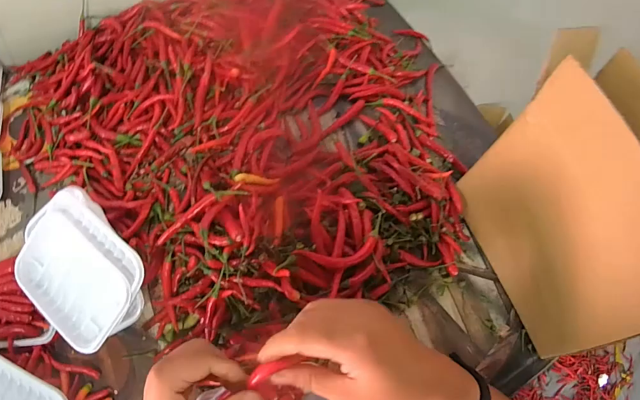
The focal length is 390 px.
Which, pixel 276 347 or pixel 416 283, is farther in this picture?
pixel 416 283

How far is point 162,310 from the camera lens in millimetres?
369

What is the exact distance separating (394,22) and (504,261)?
1.484ft

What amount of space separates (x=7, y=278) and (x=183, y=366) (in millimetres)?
232

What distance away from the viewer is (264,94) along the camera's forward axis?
491 mm

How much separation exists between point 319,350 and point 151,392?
0.447ft

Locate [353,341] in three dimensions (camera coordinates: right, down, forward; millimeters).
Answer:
(22, 88, 234)

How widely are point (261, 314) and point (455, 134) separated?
1.230 feet

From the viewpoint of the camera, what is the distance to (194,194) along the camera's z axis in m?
0.417

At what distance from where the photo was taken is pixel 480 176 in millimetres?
428

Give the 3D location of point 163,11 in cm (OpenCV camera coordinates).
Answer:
(-23.4, -28.5, 50.9)

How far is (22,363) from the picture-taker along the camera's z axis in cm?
29.4

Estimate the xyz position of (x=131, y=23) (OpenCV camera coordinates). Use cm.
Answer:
(-27.3, -25.7, 48.4)

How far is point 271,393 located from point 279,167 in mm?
259

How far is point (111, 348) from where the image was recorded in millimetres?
344

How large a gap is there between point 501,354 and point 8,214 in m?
0.638

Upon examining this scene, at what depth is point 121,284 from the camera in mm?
328

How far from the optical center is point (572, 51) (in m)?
0.312

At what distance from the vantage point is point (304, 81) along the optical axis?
0.517 m
